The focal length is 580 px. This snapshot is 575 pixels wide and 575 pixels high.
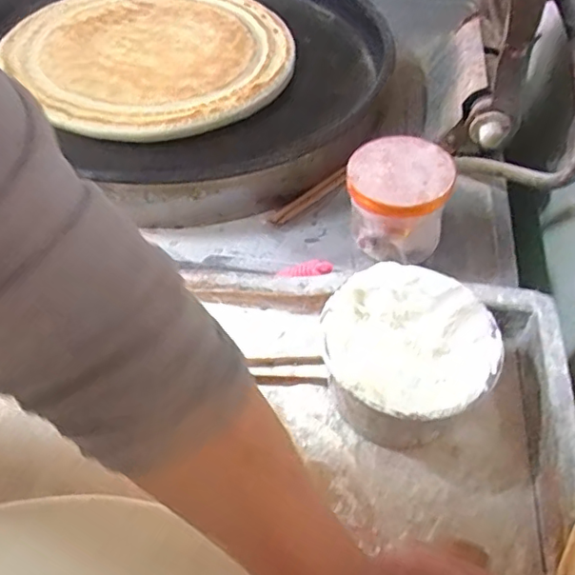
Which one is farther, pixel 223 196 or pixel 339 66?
pixel 339 66

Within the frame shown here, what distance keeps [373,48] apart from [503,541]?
0.63 meters

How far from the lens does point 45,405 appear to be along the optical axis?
0.930ft

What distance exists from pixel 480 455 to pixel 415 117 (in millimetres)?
485

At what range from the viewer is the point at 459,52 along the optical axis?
27.70 inches

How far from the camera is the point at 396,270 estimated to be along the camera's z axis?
45.9 cm

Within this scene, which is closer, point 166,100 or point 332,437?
point 332,437

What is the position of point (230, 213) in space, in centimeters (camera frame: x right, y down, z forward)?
(-6.1, -7.9, 62.1)

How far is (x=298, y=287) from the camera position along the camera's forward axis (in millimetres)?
517

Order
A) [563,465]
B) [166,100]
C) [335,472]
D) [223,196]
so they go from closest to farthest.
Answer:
[563,465] → [335,472] → [223,196] → [166,100]

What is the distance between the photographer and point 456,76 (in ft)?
2.24

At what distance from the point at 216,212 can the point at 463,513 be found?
0.37 metres

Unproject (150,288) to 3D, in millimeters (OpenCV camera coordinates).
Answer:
(-63, 1, 266)

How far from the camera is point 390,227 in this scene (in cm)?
53.0

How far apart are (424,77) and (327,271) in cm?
38.7

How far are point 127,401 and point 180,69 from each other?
568 millimetres

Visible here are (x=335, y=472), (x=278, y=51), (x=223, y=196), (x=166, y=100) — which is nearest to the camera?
(x=335, y=472)

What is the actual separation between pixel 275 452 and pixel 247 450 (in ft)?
0.06

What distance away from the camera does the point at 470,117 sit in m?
0.61

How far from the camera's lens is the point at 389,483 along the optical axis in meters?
0.44

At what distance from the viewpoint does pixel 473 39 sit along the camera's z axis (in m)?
0.68

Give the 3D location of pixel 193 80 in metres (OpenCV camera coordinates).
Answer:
(-0.116, -0.257, 0.718)
